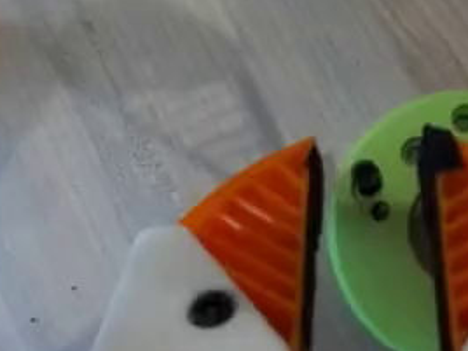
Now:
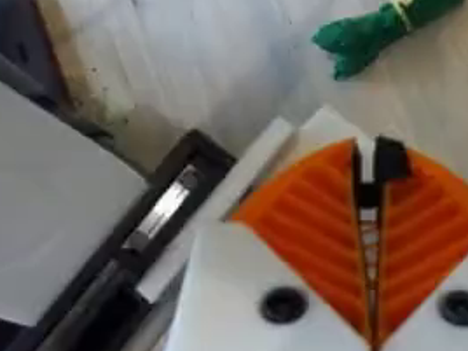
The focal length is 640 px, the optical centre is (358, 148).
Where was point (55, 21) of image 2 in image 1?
out of view
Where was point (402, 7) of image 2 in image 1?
out of view
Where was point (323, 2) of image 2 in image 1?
out of view
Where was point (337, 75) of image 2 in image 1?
out of view
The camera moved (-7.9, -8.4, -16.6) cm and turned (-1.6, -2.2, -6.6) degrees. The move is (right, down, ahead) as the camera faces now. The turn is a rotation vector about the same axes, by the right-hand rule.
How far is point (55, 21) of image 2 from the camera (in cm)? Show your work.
Match in image 1: out of view, so can't triangulate
Estimated depth ≈ 43.6 cm
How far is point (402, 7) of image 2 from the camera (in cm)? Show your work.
Match in image 1: out of view, so can't triangulate
Estimated depth ≈ 39.3 cm
